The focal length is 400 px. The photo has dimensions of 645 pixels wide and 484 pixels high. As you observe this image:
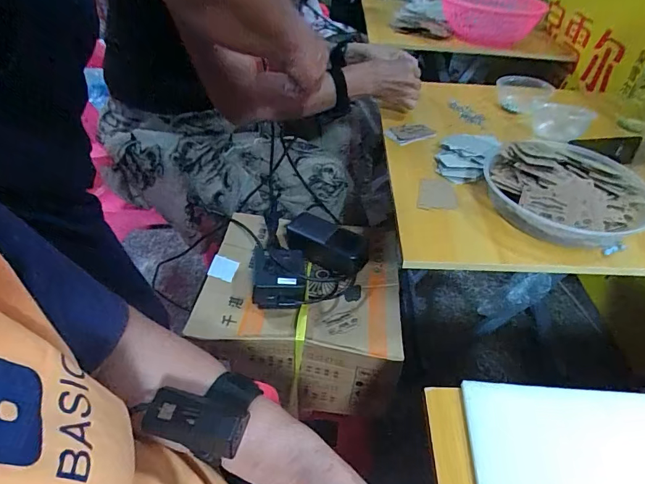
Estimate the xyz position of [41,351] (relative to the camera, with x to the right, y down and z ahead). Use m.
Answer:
(-0.156, 0.062, 0.236)

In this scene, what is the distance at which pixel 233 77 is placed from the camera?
72.4 centimetres

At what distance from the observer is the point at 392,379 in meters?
0.571

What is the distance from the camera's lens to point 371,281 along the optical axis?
0.670 metres

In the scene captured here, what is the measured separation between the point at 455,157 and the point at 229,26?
0.441 m

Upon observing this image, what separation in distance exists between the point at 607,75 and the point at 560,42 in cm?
64.6

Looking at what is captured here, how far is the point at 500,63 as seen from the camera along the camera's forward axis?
1.942 metres

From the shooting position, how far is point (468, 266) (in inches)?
19.83

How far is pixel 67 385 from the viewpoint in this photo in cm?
23.7

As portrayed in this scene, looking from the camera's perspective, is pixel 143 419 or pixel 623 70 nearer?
pixel 143 419

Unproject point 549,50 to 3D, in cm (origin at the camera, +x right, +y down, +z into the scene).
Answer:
(100.8, -84.3, 174.4)

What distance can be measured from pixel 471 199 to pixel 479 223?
0.082m

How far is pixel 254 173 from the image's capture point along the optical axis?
89.4 cm

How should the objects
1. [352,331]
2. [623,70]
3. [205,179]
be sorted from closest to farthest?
[352,331], [205,179], [623,70]

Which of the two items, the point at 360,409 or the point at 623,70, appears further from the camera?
the point at 623,70

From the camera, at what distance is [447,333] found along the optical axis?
3.565ft

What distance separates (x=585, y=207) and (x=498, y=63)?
1.746 metres

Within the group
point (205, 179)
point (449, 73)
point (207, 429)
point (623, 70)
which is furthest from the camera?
point (449, 73)

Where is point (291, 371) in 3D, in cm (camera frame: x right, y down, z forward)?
(-4.4, 19.5, 60.2)

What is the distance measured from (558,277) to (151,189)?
0.810m

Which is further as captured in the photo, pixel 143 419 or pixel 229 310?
pixel 229 310

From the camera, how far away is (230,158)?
90.5 centimetres

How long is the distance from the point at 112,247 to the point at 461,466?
1.445ft
